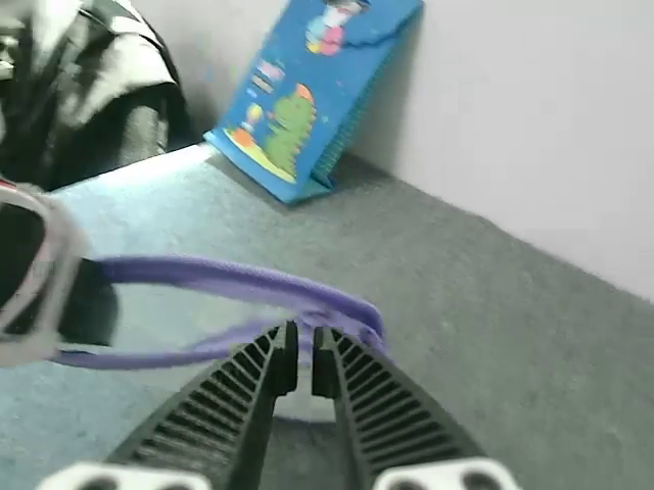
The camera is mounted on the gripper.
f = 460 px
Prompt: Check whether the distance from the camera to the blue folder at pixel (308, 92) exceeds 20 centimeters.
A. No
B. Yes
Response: B. Yes

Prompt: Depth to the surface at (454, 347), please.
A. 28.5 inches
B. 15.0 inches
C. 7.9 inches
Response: B. 15.0 inches

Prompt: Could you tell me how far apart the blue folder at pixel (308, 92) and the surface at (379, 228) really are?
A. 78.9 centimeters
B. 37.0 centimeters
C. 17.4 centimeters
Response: C. 17.4 centimeters

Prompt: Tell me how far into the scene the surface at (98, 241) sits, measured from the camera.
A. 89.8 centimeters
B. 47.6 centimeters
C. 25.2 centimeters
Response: B. 47.6 centimeters

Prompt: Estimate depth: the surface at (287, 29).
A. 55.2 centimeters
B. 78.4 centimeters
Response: A. 55.2 centimeters

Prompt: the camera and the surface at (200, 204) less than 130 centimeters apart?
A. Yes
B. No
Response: A. Yes

